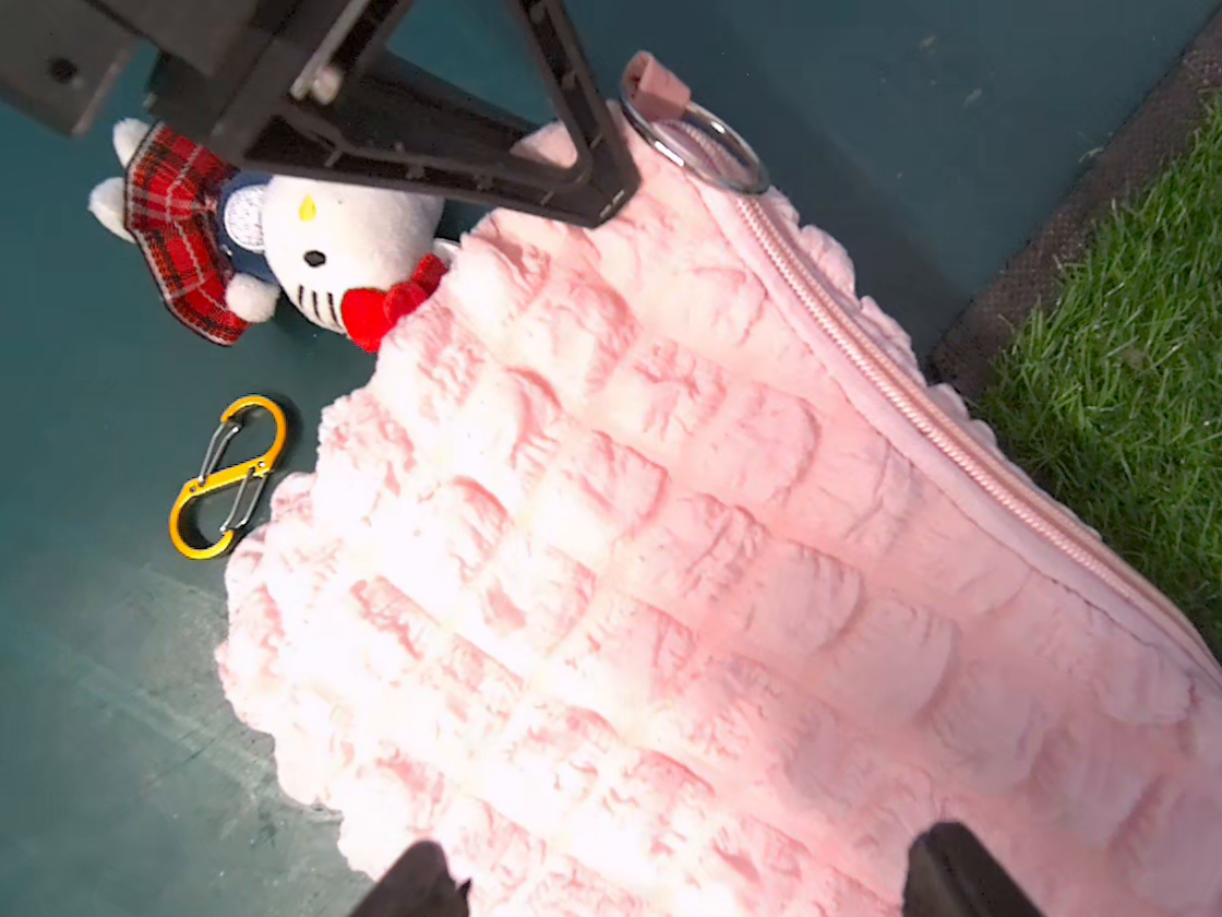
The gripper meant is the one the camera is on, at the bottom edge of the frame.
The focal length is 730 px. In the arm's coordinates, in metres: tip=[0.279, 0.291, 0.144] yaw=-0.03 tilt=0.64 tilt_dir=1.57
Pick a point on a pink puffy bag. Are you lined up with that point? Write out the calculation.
Pink puffy bag: at (751, 588)
Spot straight below the gripper: (693, 790)
Offset right in the picture ~ 0.013 m
Offset up in the picture ~ 0.039 m
Picture right, in the arm's axes = (cos(yaw), sin(yaw)) = (cos(-0.03), sin(-0.03)) = (1.000, -0.030)
Picture up, in the arm's axes = (-sin(yaw), cos(yaw)) = (0.030, 1.000)
Move = offset right * picture right + offset up * picture up = 0.013 * (1.000, -0.030) + 0.039 * (0.030, 1.000) = (0.014, 0.039) m
New position = tip + move = (0.279, 0.291) + (0.014, 0.039) = (0.293, 0.330) m
Distance to move = sqrt(0.014**2 + 0.039**2) = 0.041 m
Lined up (within 0.02 m)? 0.041 >= 0.02, so no
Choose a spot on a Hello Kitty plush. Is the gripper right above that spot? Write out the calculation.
Hello Kitty plush: at (318, 237)
Spot straight below the gripper: (693, 790)
Offset right in the picture ~ -0.104 m
Offset up in the picture ~ 0.130 m
Picture right, in the arm's axes = (cos(yaw), sin(yaw)) = (cos(-0.03), sin(-0.03)) = (1.000, -0.030)
Picture up, in the arm's axes = (-sin(yaw), cos(yaw)) = (0.030, 1.000)
Move = offset right * picture right + offset up * picture up = -0.104 * (1.000, -0.030) + 0.130 * (0.030, 1.000) = (-0.100, 0.133) m
New position = tip + move = (0.279, 0.291) + (-0.100, 0.133) = (0.179, 0.424) m
Distance to move = sqrt((-0.100)**2 + 0.133**2) = 0.166 m
Lined up (within 0.02 m)? 0.166 >= 0.02, so no
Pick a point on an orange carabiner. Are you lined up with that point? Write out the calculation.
Orange carabiner: at (227, 477)
Spot straight below the gripper: (693, 790)
Offset right in the picture ~ -0.148 m
Offset up in the picture ~ 0.074 m
Picture right, in the arm's axes = (cos(yaw), sin(yaw)) = (cos(-0.03), sin(-0.03)) = (1.000, -0.030)
Picture up, in the arm's axes = (-sin(yaw), cos(yaw)) = (0.030, 1.000)
Move = offset right * picture right + offset up * picture up = -0.148 * (1.000, -0.030) + 0.074 * (0.030, 1.000) = (-0.146, 0.078) m
New position = tip + move = (0.279, 0.291) + (-0.146, 0.078) = (0.133, 0.369) m
Distance to move = sqrt((-0.146)**2 + 0.078**2) = 0.166 m
Lined up (within 0.02 m)? 0.166 >= 0.02, so no
